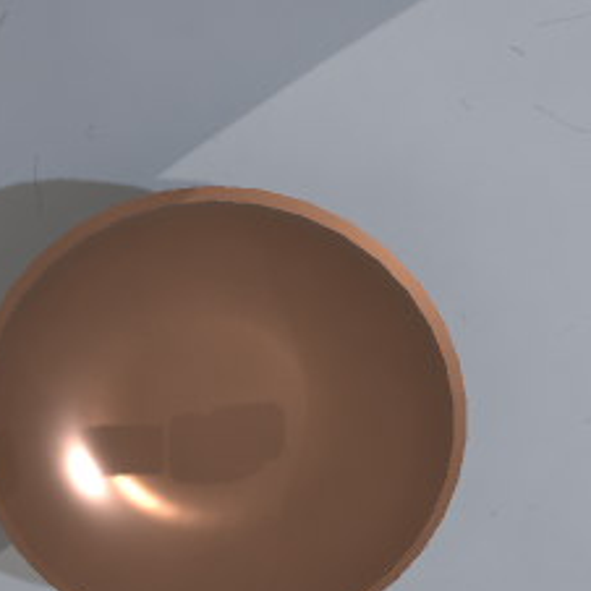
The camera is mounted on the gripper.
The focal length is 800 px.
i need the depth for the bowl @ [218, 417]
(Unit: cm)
Around 21.2 cm.
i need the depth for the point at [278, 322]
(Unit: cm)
Around 20.8 cm.
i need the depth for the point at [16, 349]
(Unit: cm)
Around 18.7 cm.
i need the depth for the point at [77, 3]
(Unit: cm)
Around 19.4 cm.
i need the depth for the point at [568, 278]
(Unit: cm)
Around 21.5 cm.
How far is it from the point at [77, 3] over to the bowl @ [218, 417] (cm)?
Around 10.4 cm, point to point.
